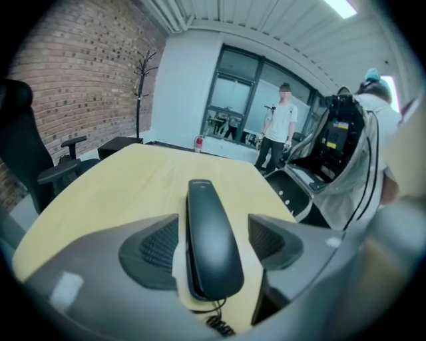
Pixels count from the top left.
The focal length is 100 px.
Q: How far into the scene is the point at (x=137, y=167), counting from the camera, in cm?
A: 25.0 cm.
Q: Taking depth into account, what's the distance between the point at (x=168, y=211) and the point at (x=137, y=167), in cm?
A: 17.9 cm.
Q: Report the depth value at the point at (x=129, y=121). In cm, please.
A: 131.9 cm.
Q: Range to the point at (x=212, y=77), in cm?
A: 171.3 cm.
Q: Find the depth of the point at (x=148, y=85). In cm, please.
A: 135.6 cm.
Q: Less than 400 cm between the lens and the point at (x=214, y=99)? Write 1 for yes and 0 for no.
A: 1
